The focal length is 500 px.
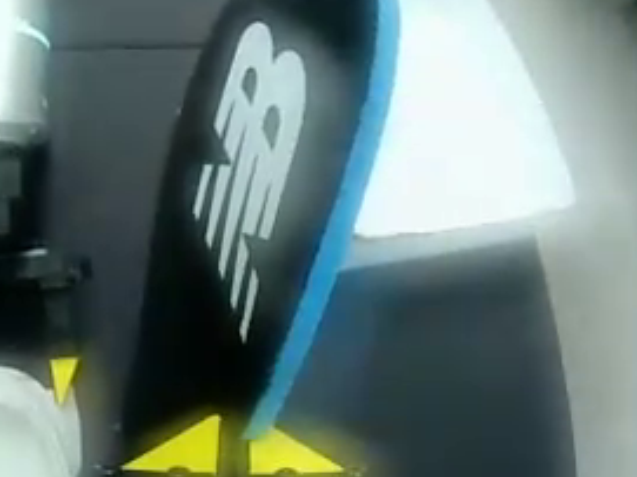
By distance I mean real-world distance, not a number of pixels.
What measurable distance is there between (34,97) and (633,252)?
228.2 cm

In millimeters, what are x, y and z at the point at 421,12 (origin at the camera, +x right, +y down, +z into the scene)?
(115, -234, 477)

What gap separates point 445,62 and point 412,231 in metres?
0.197

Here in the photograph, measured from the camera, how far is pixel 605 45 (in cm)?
244.8

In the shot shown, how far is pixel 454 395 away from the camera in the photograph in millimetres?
458

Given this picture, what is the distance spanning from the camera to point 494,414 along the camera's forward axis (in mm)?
468

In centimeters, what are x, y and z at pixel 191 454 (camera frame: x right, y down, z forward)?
(-2.5, 4.4, 9.2)

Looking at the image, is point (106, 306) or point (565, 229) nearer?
point (106, 306)

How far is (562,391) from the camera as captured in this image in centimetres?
51.1

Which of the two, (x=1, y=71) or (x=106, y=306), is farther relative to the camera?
(x=106, y=306)

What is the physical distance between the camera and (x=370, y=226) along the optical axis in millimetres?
362

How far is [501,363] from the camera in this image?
49.0cm

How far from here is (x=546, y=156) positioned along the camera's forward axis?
1.551 feet

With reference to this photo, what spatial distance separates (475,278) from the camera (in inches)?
20.04

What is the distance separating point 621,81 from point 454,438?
108.12 inches

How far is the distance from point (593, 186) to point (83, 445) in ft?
7.019

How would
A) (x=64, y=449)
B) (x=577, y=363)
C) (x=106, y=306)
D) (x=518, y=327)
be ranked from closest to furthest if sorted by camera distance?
(x=64, y=449) < (x=106, y=306) < (x=518, y=327) < (x=577, y=363)

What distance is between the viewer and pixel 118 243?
1.282 ft

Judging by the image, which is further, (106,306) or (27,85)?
(106,306)

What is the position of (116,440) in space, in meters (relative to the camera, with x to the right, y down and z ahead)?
(-0.149, 0.155, 0.333)

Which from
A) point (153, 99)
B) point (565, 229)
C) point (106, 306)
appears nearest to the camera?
point (106, 306)

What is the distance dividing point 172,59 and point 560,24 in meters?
2.561

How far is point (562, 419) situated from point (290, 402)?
0.334 metres
